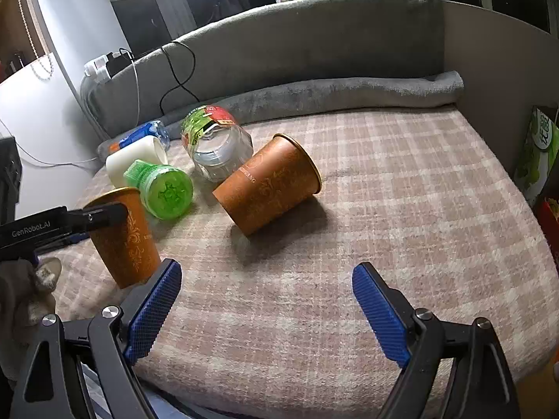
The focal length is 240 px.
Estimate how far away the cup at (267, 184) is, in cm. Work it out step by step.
True size: about 8.4 cm
Edge pixels: (229, 214), (307, 154)
Apparent size = sqrt((307 - 229)^2 + (214 - 154)^2) = 98 px
Distance from the camera = focal length * true size / apparent size = 240 * 8.4 / 98 = 20.6 cm
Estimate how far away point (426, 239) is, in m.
0.167
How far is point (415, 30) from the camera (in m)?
0.262
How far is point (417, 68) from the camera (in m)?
0.310
